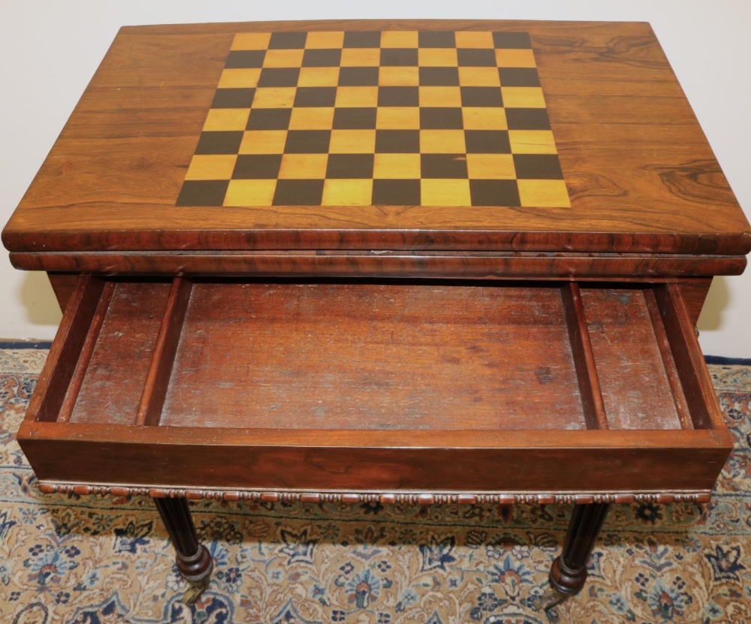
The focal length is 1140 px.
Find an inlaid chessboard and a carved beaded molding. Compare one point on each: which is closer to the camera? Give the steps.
Inlaid chessboard: pixel (378, 124), depth ≈ 120.3 cm
Carved beaded molding: pixel (377, 496), depth ≈ 108.1 cm
Compare the depths: 108.1 < 120.3
Closer: carved beaded molding
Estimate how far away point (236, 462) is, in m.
1.043
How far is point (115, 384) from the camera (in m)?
1.142
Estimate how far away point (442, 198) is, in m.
1.106
